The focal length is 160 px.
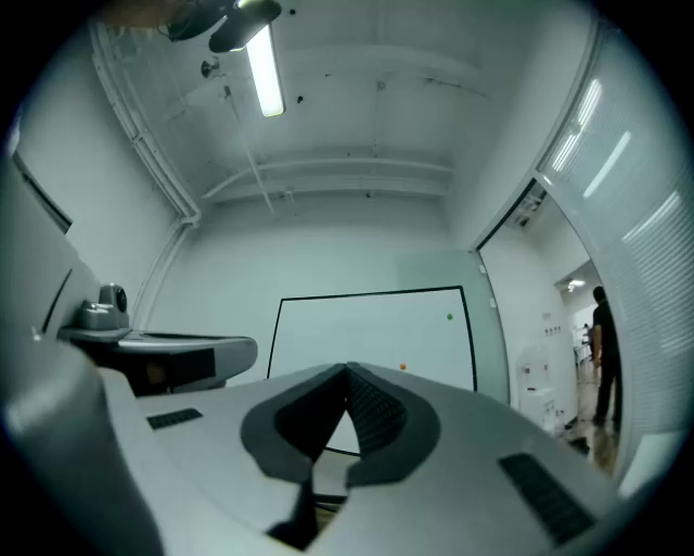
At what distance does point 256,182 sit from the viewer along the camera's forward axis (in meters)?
2.132

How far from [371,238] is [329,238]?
539 mm

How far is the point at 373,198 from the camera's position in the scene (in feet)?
8.056

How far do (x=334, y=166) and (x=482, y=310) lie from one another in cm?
249.2

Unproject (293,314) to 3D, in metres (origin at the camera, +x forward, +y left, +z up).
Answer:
(1.071, 0.382, -0.245)

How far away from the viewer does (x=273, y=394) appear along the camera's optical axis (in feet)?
0.201

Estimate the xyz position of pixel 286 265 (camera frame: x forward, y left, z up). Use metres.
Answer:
(1.843, 0.732, 0.151)

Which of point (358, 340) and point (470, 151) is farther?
point (470, 151)

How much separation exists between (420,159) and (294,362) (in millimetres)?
2835

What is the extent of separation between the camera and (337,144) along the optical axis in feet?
6.178

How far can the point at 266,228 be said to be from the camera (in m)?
2.116

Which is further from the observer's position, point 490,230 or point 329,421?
point 490,230

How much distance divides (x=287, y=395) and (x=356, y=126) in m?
2.557

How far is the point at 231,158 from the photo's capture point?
74.18 inches

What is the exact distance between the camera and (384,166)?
202.1 centimetres

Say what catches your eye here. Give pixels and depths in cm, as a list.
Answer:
- green magnet [449,317]: 79.2 cm
- whiteboard [357,325]: 92.0 cm
- orange magnet [403,366]: 74.6 cm

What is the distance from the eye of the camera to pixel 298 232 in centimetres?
208.5

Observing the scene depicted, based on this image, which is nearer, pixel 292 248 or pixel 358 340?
pixel 358 340
